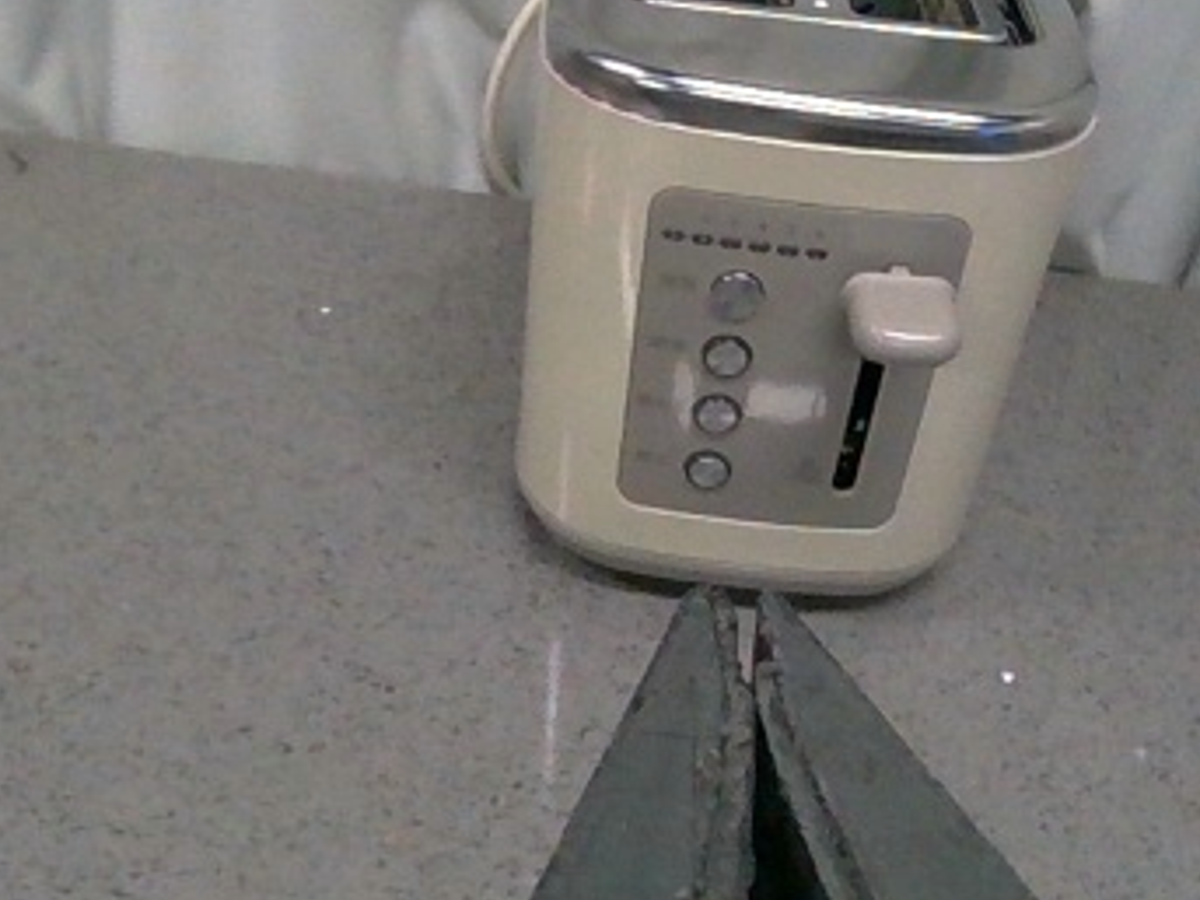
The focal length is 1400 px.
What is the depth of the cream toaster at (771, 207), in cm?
37.6
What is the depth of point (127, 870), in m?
0.359
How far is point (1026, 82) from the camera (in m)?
0.363
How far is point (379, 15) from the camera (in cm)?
61.2
